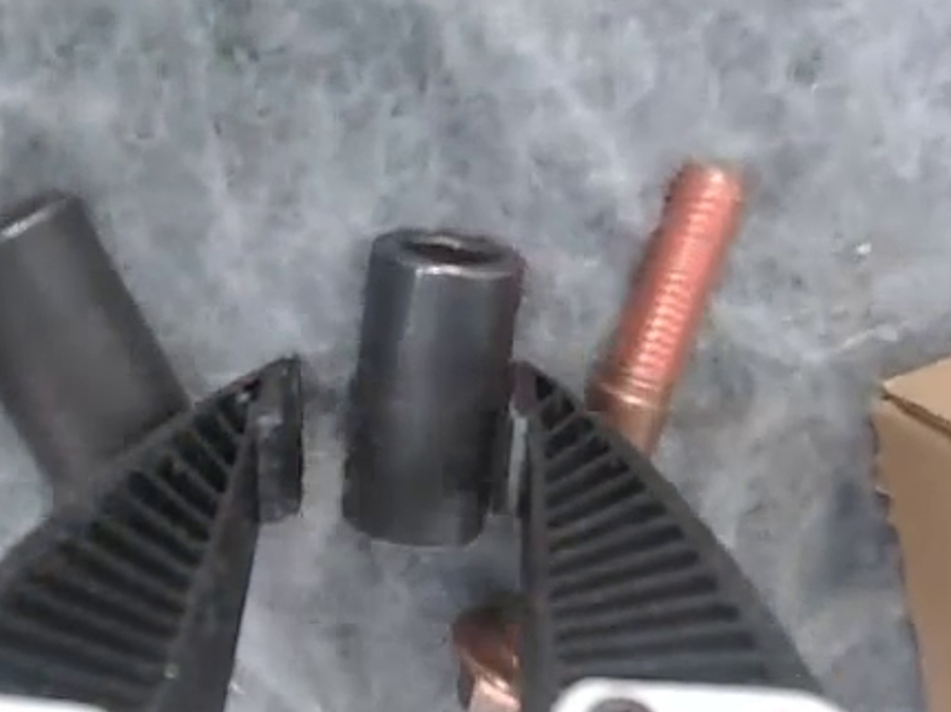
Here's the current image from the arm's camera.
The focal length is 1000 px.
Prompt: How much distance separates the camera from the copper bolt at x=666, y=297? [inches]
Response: 5.0 in

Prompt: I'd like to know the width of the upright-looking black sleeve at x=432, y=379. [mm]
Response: 20 mm

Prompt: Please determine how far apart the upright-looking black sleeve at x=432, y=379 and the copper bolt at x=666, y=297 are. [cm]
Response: 3.2 cm

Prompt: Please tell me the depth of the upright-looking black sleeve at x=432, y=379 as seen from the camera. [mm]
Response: 121 mm

